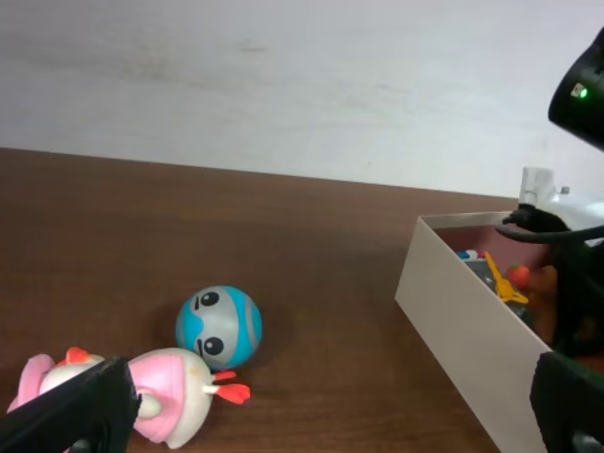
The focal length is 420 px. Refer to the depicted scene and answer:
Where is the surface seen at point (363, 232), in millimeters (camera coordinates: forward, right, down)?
(505, 76, 8)

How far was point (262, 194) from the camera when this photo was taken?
1.854 feet

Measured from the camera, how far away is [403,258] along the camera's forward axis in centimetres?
46.5

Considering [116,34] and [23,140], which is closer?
[116,34]

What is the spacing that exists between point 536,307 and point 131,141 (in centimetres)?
54.2

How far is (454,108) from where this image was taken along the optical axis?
1.921ft

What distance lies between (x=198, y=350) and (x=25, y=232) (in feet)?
0.88

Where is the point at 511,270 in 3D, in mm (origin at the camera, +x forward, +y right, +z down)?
(363, 191, 40)

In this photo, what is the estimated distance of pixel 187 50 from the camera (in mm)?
544

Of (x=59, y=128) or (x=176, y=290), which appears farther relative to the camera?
(x=59, y=128)

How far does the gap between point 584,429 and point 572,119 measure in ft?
0.75

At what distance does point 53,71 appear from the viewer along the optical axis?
55.4cm

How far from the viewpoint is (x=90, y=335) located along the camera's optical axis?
0.33 metres

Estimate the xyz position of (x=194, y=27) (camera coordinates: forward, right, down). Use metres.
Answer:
(0.530, -0.133, -0.247)

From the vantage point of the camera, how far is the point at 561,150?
62.1 cm

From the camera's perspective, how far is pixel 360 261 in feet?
1.48

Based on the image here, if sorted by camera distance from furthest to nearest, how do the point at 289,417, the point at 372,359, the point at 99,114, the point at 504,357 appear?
1. the point at 99,114
2. the point at 372,359
3. the point at 289,417
4. the point at 504,357

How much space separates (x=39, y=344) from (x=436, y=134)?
533 millimetres

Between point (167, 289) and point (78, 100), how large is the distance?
0.34m

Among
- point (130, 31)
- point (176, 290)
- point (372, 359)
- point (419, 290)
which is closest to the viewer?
point (372, 359)

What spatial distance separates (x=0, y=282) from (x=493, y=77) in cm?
61.2

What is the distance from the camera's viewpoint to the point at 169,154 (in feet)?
2.01

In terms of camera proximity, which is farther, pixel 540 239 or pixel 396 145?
pixel 396 145
